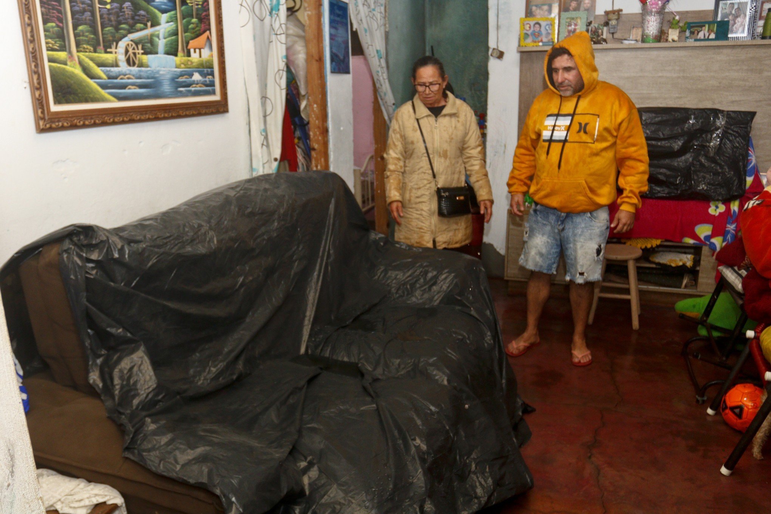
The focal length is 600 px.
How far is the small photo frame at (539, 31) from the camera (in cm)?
386.5
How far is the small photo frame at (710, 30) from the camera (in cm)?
367.2
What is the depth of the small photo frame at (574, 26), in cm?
384.6
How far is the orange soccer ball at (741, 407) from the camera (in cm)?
243.2
